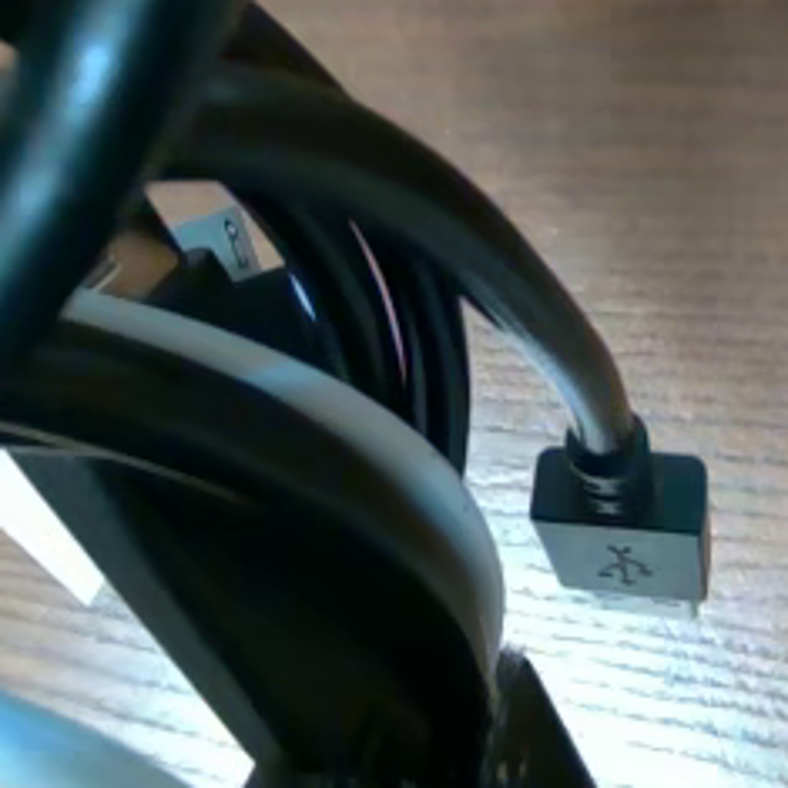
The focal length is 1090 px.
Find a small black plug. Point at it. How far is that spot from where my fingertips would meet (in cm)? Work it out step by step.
Where the fingertips would meet: at (383, 784), depth ≈ 9.5 cm
Small black plug: at (615, 504), depth ≈ 11.6 cm
Ahead = object depth − fingertip depth = 11.6 − 9.5 = 2.1 cm
Right of the fingertips ≈ 2.5 cm
Down from the fingertips ≈ -2.2 cm
Total distance = √(ahead² + right² + down²) = √(2.1² + 2.5² + (-2.2)²) = 3.9 cm
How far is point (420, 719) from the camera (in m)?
0.08
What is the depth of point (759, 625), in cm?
20.2
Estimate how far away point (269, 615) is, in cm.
7.9
